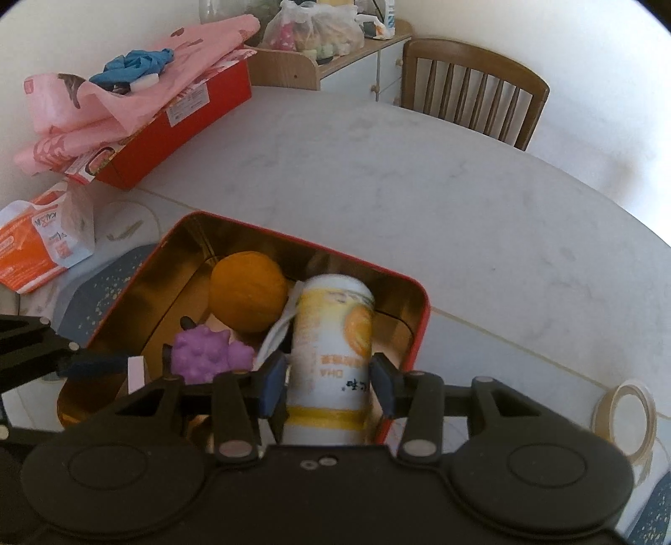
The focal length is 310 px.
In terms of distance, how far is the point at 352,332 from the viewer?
0.137 metres

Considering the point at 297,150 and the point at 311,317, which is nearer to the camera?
the point at 311,317

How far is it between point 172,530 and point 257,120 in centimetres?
47.3

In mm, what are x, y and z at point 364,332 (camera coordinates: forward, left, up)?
(141, -16, -21)

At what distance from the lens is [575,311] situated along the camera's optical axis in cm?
21.8

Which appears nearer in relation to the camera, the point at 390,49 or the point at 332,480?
the point at 332,480

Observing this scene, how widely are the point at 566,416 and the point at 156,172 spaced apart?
20.48 inches

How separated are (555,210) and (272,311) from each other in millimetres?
334

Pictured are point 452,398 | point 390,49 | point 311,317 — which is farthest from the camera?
point 390,49

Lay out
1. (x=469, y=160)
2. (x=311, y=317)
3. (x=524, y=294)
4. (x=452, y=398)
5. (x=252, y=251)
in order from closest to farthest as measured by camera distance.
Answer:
(x=452, y=398)
(x=311, y=317)
(x=252, y=251)
(x=524, y=294)
(x=469, y=160)

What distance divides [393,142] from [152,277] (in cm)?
31.1

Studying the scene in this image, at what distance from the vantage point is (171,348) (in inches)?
6.73

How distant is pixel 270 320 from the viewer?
190 millimetres

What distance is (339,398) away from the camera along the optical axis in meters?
0.123

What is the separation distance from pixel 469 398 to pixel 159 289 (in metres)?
0.213

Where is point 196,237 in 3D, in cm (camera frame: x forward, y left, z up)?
(22.5, 10.2, 3.8)

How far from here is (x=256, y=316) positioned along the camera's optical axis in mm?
185

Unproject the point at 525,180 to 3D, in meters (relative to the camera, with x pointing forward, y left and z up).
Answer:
(0.315, -0.244, 0.130)

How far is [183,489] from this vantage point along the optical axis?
0.041 m

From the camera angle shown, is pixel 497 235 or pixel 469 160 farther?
pixel 469 160

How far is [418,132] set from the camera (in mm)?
368

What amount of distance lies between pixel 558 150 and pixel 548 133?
72 millimetres

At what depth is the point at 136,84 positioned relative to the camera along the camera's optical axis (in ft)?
0.804
